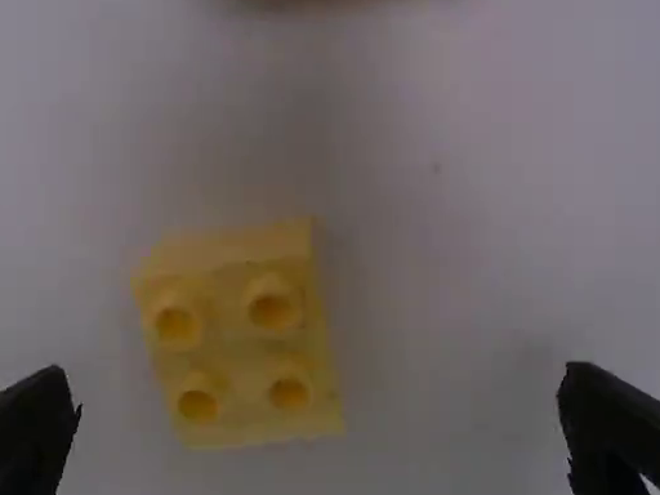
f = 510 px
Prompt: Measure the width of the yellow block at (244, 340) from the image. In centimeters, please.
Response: Something like 3.2 centimeters.

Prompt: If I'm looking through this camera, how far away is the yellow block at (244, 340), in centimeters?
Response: Its depth is about 8.8 centimeters.

